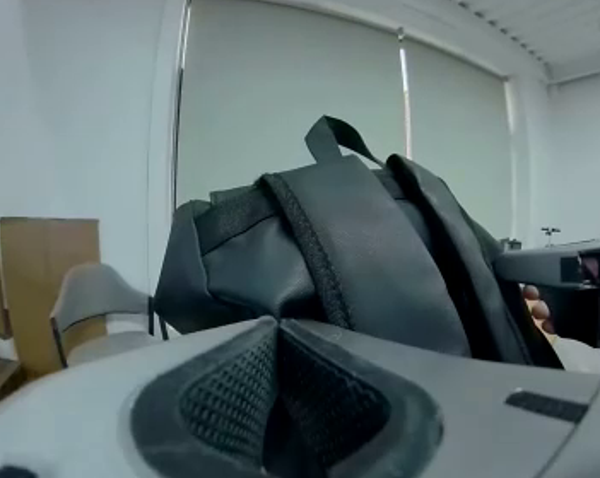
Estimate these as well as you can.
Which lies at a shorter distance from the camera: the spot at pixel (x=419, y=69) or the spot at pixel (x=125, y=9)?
The spot at pixel (x=125, y=9).
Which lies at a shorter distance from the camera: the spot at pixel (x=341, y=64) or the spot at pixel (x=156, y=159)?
The spot at pixel (x=156, y=159).
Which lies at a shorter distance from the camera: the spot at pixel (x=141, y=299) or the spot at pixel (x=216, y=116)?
The spot at pixel (x=141, y=299).
